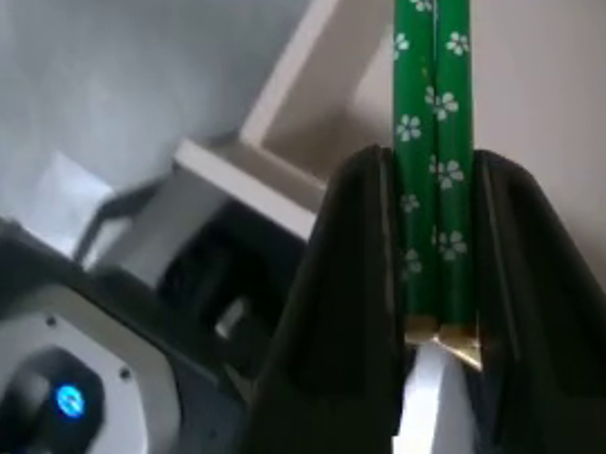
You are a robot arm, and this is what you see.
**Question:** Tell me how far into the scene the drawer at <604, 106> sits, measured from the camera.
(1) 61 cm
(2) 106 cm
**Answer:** (1)

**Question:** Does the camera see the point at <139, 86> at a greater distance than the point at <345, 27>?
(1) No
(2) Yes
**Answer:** (2)

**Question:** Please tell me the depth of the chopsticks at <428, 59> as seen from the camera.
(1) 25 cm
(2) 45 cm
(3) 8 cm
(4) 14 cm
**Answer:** (4)

